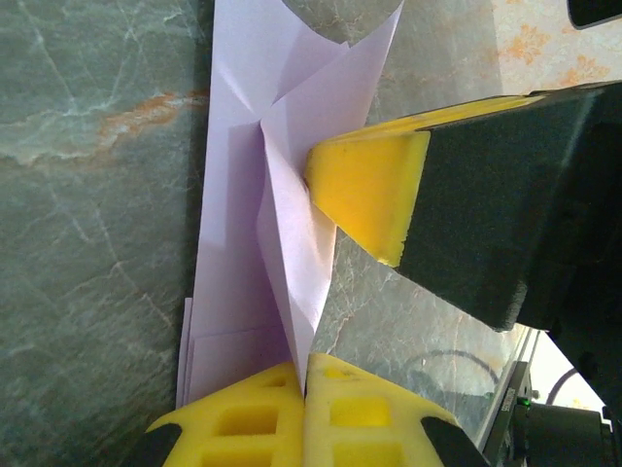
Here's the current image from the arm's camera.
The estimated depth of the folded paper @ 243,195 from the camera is 100 mm.
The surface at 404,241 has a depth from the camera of 95 mm.
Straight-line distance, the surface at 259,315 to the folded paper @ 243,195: 32 mm.
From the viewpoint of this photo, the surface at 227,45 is 99 mm away.
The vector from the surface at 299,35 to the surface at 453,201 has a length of 77 mm.
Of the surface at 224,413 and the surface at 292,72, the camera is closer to the surface at 224,413.
